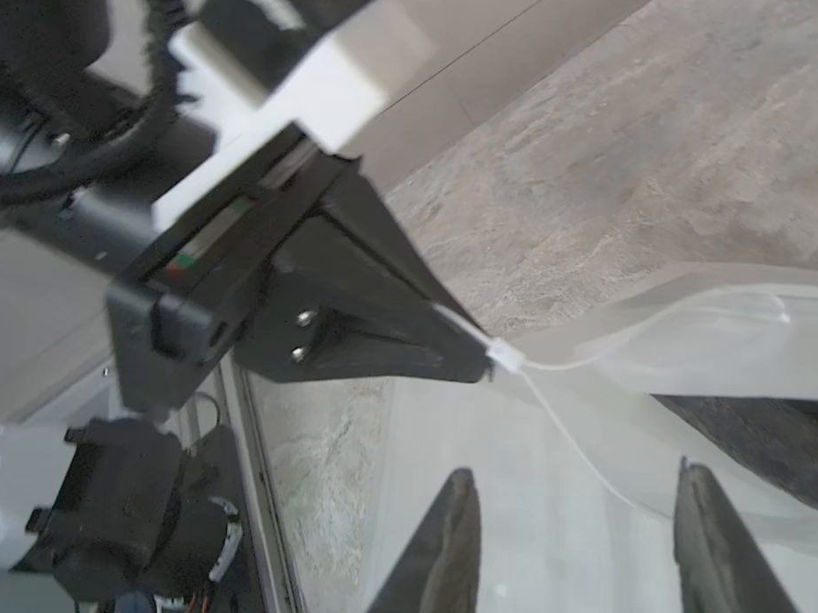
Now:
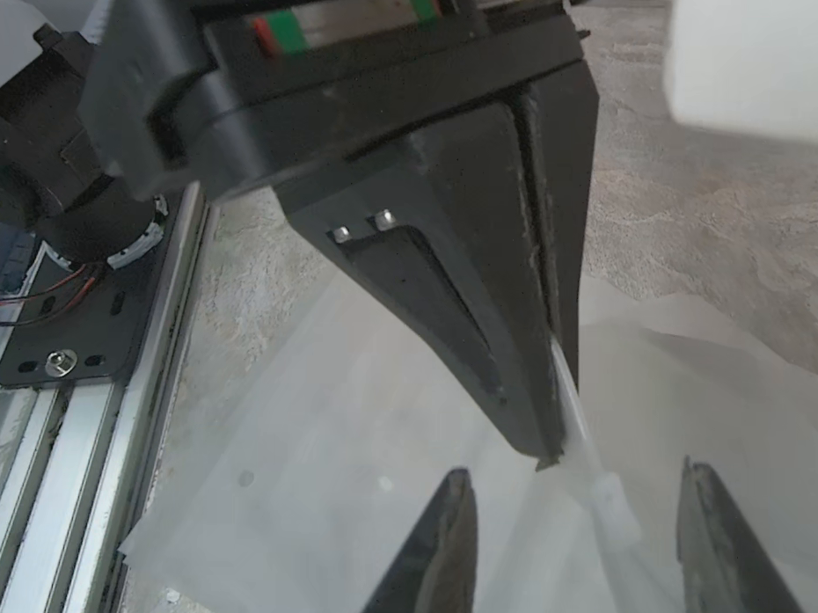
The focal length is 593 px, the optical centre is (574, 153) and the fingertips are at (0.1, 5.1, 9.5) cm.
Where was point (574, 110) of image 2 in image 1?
[356, 193]
